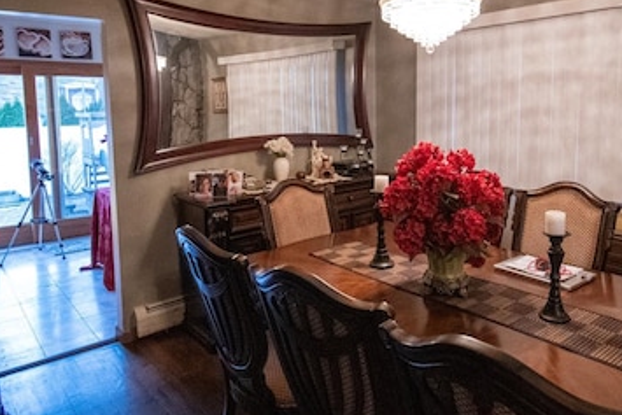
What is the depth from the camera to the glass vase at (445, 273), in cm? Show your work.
Edges: (453, 250), (453, 296)
True size parallel to the image plane ~ 17.3 cm
Apparent size = 296 - 250 = 46 px
Focal length ~ 500 px
Depth = focal length * true size / apparent size = 500 * 17.3 / 46 = 188.0 cm
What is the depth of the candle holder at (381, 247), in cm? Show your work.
Edges: (376, 198), (389, 269)
True size parallel to the image plane ~ 32.5 cm
Apparent size = sqrt((389 - 376)**2 + (269 - 198)**2) = 72 px
Depth = focal length * true size / apparent size = 500 * 32.5 / 72 = 225.7 cm
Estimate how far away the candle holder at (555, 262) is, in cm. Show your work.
Edges: (555, 235), (554, 324)
True size parallel to the image plane ~ 29.0 cm
Apparent size = sqrt((555 - 554)**2 + (324 - 235)**2) = 89 px
Depth = focal length * true size / apparent size = 500 * 29.0 / 89 = 162.9 cm
